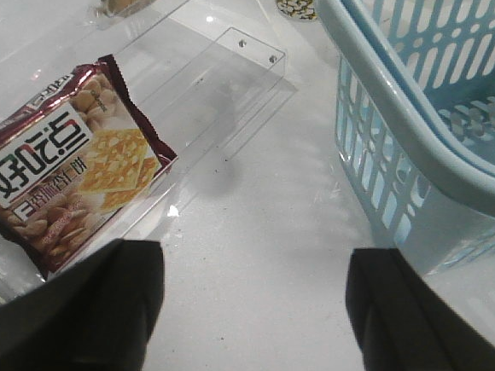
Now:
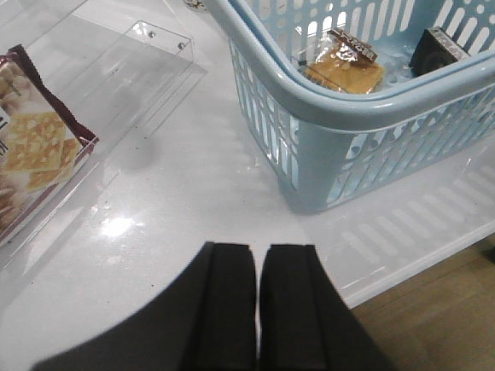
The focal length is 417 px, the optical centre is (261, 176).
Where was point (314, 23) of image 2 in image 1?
[435, 49]
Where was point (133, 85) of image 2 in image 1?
[217, 98]
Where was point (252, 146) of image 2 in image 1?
[343, 183]
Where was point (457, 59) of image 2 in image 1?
out of view
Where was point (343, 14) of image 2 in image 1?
[470, 41]
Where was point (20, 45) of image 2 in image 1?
[110, 55]
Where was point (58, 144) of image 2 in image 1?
[137, 163]
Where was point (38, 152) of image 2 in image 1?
[117, 171]
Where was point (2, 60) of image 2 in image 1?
[90, 71]
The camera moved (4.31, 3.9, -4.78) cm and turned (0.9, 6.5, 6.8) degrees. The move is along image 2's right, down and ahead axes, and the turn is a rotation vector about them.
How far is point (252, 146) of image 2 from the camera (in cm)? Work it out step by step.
Match in image 1: (343, 183)
Lens distortion: small
Corrected for the turn = (343, 183) rotated by (-0.9, -6.5, -6.8) degrees = (295, 183)
Shift in x = 295 - 252 = 43 px
Pixels from centre = 295 - 261 = 34 px
Depth = (focal length * move right - pixels from centre * move ahead) / shift = (417 * 4.31 - 34 * (-4.78)) / 43 = (1797.27 - (-162.52)) / 43 = 1959.79 / 43 = 45.6 cm
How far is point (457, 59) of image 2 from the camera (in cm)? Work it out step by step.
Match in image 1: out of view, so can't triangulate
Depth: about 44.2 cm
